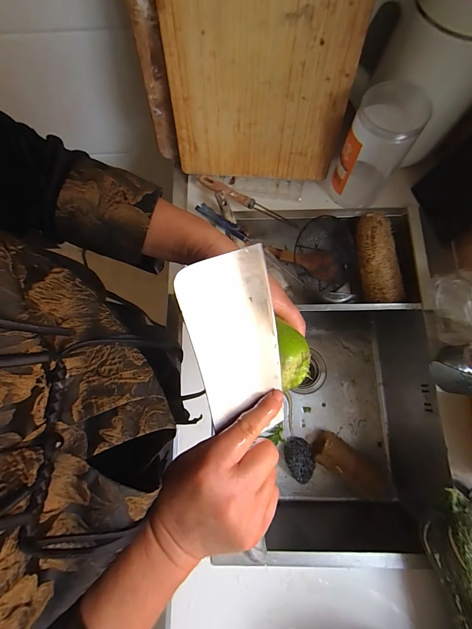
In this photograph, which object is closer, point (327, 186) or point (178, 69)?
point (178, 69)

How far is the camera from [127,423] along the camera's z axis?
0.740 feet

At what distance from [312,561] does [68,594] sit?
391mm

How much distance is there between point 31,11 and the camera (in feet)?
1.742

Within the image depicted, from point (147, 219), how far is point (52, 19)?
563mm

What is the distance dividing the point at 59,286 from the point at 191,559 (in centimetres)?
23.8

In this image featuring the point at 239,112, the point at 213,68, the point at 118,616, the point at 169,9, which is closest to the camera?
the point at 118,616

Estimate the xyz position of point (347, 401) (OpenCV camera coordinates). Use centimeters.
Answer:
(25.8, 20.2, 72.2)

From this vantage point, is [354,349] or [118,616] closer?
[118,616]

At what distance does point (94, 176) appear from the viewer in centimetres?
28.5

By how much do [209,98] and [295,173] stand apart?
20.8 centimetres

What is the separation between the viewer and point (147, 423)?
0.743 feet

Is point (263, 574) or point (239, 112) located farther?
point (239, 112)

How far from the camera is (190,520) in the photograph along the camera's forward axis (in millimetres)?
231

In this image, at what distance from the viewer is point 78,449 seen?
0.216 meters

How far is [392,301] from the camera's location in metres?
0.573

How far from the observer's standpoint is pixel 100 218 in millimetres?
292

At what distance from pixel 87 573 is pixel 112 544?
0.100 feet

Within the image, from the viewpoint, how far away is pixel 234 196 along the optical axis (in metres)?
0.581

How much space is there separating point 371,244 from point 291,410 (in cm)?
40.2

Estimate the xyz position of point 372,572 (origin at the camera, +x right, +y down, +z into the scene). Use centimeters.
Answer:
(20.5, 38.8, 47.4)

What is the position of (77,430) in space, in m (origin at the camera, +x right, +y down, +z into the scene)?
(-0.115, 0.083, 0.220)

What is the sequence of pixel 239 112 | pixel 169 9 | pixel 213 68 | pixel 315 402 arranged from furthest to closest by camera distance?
pixel 315 402 → pixel 239 112 → pixel 213 68 → pixel 169 9
